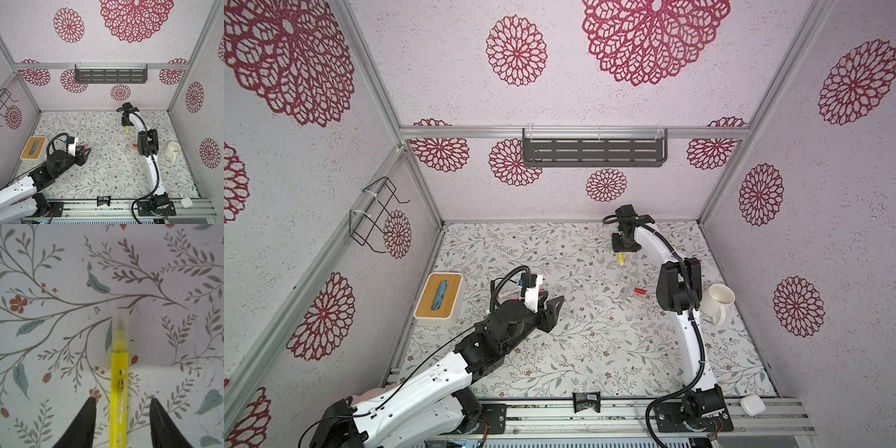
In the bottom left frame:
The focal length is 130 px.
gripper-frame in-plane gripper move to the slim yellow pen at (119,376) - left 0.1 inches; up 0.3 inches
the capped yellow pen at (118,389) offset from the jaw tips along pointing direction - 0.6 inches
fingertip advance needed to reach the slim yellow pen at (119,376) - 0.8 inches
